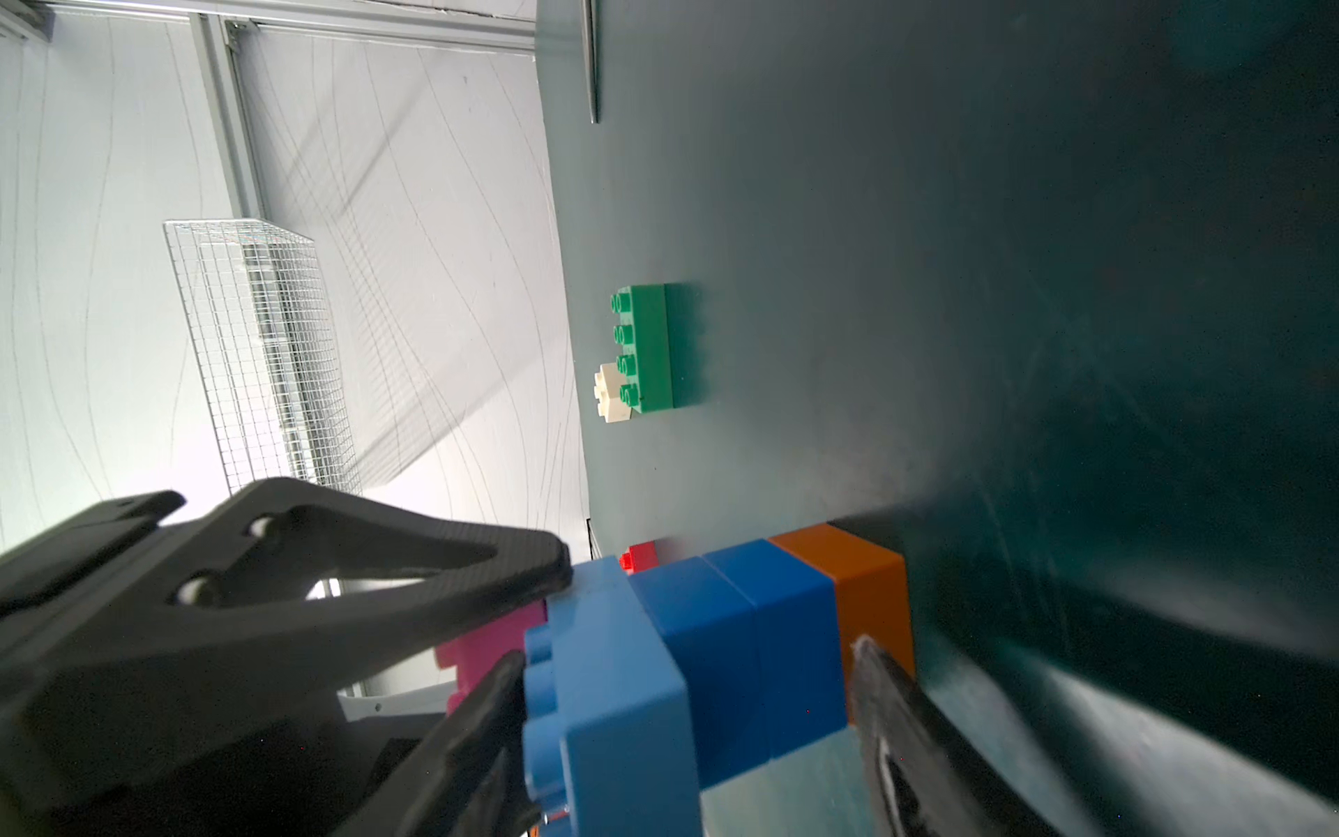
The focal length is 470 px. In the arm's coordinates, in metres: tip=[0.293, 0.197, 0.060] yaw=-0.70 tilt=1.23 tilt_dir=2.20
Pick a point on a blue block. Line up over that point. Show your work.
Blue block: pixel (761, 636)
Going straight down, the gripper lands at: (891, 620)
Gap right in the image ≈ 0.007 m (measured in the arm's xy plane; from this camera angle, the point appears left of the landing spot)
Gap up in the image ≈ 0.011 m (measured in the arm's xy plane; from this camera angle, the point appears below the landing spot)
Image right, in the arm's axes = (cos(yaw), sin(yaw)) = (cos(-0.70), sin(-0.70)) = (0.765, -0.644)
Image up, in the arm's axes = (-sin(yaw), cos(yaw)) = (0.644, 0.765)
Move = gap right × image right + gap up × image up = 0.007 × (0.765, -0.644) + 0.011 × (0.644, 0.765) = (0.012, 0.004) m
Target = tip + move = (0.293, 0.197) + (0.012, 0.004) = (0.305, 0.201) m
Distance to move = √(0.012² + 0.004²) = 0.013 m
Lined up already (within 0.02 m)? 0.013 < 0.02, so yes
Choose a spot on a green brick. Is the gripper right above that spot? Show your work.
Green brick: pixel (650, 347)
Going straight down, the gripper lands at: (891, 620)
Gap right in the image ≈ -0.166 m
Gap up in the image ≈ 0.043 m
Image right, in the arm's axes = (cos(yaw), sin(yaw)) = (cos(-0.70), sin(-0.70)) = (0.765, -0.644)
Image up, in the arm's axes = (-sin(yaw), cos(yaw)) = (0.644, 0.765)
Move = gap right × image right + gap up × image up = -0.166 × (0.765, -0.644) + 0.043 × (0.644, 0.765) = (-0.099, 0.140) m
Target = tip + move = (0.293, 0.197) + (-0.099, 0.140) = (0.194, 0.337) m
Distance to move = √((-0.099)² + 0.140²) = 0.171 m
Lined up (within 0.02 m)? 0.171 ≥ 0.02, so no
